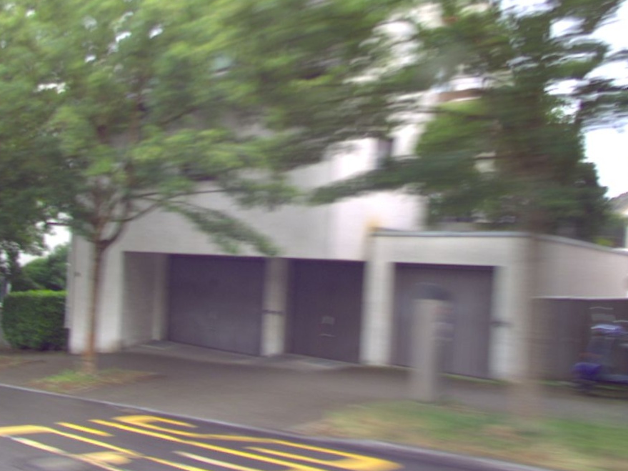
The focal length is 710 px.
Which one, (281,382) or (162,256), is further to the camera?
(162,256)

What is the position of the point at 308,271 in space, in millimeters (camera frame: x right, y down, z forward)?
(-124, 813, 16597)

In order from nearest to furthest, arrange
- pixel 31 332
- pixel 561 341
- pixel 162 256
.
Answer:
1. pixel 561 341
2. pixel 162 256
3. pixel 31 332

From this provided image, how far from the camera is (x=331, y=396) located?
39.3 ft

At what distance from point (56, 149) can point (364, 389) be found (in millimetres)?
7099

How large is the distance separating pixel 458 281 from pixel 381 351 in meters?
2.17

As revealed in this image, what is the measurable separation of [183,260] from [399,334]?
7.26 meters

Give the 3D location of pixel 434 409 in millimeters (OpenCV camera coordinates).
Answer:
(1626, 2292, 9630)

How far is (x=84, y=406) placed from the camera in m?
11.5

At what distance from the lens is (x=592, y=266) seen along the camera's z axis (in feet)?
52.0

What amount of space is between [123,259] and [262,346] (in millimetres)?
4730

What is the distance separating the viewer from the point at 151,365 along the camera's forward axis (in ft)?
54.6

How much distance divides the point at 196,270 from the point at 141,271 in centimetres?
159

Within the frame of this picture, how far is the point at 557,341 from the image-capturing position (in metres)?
12.6

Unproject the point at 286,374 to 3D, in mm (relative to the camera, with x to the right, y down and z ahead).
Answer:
(-580, 2814, 14735)

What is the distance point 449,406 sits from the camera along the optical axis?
32.0 feet

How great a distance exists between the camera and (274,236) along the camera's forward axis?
1533cm

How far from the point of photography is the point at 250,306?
17.8 meters

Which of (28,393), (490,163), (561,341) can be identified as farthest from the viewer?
(28,393)

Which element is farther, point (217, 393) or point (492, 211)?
point (217, 393)

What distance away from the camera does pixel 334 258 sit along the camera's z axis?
1433cm

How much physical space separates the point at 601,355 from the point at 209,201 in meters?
9.25

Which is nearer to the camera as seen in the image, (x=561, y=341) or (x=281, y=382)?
(x=561, y=341)
